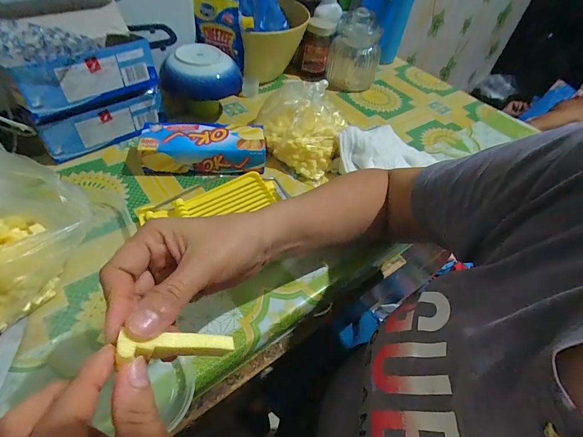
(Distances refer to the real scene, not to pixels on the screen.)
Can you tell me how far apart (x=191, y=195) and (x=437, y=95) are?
1.989 ft

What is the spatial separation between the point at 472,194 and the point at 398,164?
0.260 m

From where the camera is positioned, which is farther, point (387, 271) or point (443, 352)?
point (387, 271)

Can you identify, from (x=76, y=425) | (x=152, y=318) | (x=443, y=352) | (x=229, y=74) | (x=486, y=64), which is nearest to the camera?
(x=76, y=425)

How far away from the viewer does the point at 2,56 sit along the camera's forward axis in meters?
0.358

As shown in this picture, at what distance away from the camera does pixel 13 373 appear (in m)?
0.287

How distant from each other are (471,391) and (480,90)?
99.67 inches

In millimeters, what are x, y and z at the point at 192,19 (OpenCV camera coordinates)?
(-171, -346, 554)

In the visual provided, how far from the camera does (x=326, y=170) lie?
51.0 centimetres

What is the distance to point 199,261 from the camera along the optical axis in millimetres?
201

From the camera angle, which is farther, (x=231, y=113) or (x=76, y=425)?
(x=231, y=113)

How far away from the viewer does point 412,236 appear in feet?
1.256

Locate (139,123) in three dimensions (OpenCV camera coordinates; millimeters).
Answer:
(-245, -153, 514)

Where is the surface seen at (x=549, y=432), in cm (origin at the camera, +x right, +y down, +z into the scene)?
(12.6, 10.4, 15.6)

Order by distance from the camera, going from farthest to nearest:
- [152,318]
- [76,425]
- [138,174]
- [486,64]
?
[486,64] → [138,174] → [152,318] → [76,425]

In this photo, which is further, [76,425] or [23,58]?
[23,58]

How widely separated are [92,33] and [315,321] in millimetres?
508

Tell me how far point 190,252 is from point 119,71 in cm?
38.1

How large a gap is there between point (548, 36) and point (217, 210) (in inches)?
109.34

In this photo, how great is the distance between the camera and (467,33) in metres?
1.758

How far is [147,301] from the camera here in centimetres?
18.0

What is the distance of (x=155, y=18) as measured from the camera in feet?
1.706

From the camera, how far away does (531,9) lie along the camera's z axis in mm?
1993
